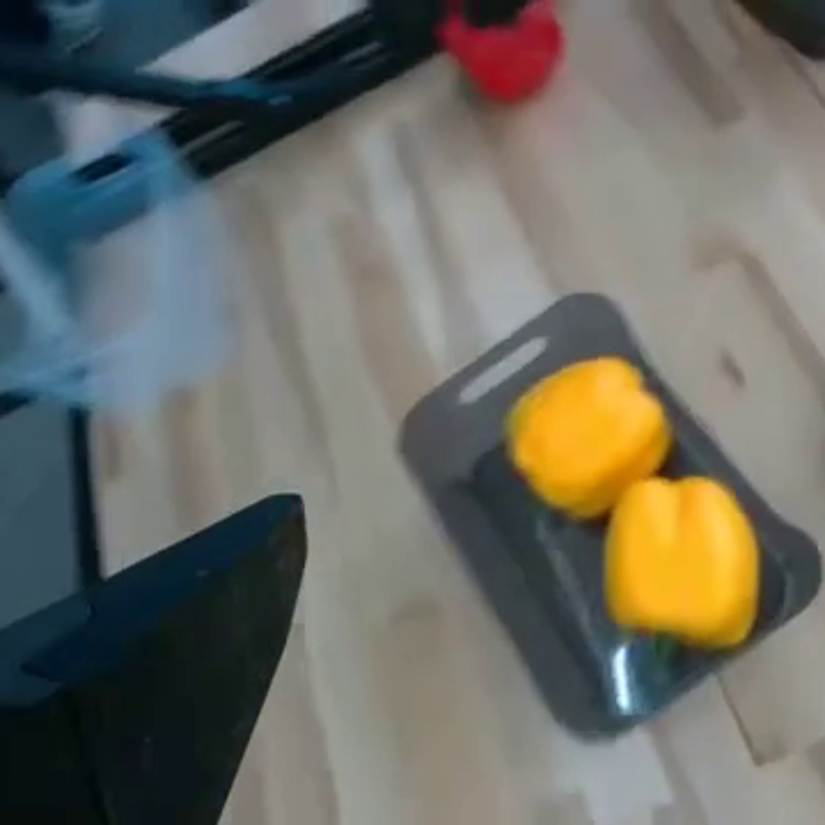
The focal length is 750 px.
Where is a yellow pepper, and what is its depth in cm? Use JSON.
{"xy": [679, 535], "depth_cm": 34.7}
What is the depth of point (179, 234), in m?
0.575
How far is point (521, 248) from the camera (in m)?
0.523
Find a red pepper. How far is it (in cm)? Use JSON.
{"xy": [507, 56], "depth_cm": 54.3}
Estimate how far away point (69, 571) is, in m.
0.570
